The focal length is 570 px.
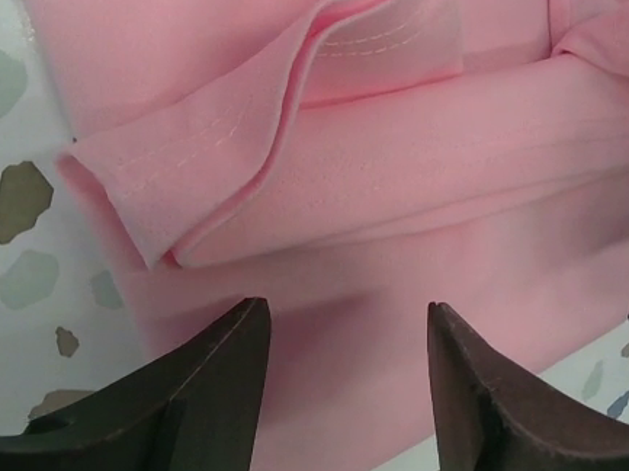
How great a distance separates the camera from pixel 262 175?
0.408 feet

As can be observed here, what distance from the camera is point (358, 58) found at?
5.65 inches

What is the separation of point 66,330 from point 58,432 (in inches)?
3.65

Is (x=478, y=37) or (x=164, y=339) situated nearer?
(x=164, y=339)

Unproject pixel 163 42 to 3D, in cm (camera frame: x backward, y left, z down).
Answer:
(-14.9, 3.9, -5.0)

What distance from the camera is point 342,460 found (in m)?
0.180

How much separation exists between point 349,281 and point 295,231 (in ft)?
0.096

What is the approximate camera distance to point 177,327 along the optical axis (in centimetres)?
14.8

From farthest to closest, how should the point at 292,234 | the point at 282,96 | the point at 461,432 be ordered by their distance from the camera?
the point at 292,234 → the point at 282,96 → the point at 461,432

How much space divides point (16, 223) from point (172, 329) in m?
0.045

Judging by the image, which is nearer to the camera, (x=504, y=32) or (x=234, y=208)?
(x=234, y=208)

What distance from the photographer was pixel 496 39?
0.190 metres

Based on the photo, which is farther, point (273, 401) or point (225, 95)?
point (273, 401)

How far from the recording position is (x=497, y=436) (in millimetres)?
69

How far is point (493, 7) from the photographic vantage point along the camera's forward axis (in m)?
0.187

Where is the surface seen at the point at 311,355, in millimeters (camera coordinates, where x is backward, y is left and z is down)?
(-166, 0, 35)

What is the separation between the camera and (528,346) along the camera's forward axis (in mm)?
198

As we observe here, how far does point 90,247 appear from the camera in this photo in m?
0.154

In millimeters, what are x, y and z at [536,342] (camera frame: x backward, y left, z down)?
(-200, -81, 39)

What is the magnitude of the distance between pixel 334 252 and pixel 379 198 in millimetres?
20

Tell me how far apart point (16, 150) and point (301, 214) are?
2.73 inches

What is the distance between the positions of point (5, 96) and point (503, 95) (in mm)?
133

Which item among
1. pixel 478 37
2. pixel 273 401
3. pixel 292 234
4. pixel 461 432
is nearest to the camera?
pixel 461 432
